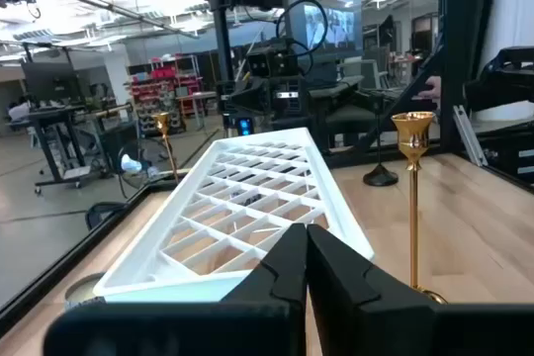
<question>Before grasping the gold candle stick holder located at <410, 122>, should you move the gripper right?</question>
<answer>yes</answer>
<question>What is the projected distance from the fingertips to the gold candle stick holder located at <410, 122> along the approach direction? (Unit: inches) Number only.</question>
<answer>6.0</answer>
